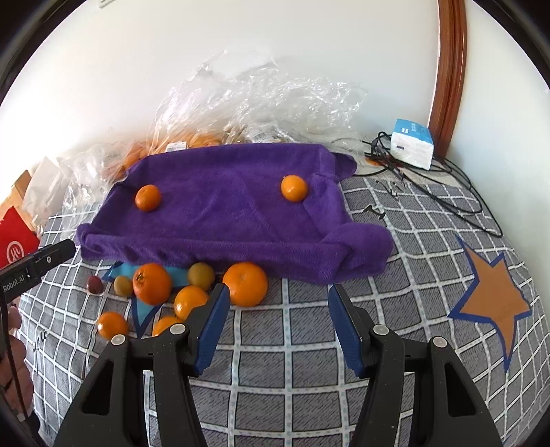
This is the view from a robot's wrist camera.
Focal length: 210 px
Would you say the spot at pixel [443, 334] lies more than 10 centimeters from where the camera is?
A: No
B: Yes
B
Depth of the blue-white box at [413, 143] from the viewer?
A: 50.8 centimeters
B: 19.2 centimeters
C: 11.8 centimeters
D: 31.3 centimeters
D
Does the spot at pixel [273, 281] appear closer to the camera than the purple towel at [223, 213] in this picture?
A: No
B: Yes
B
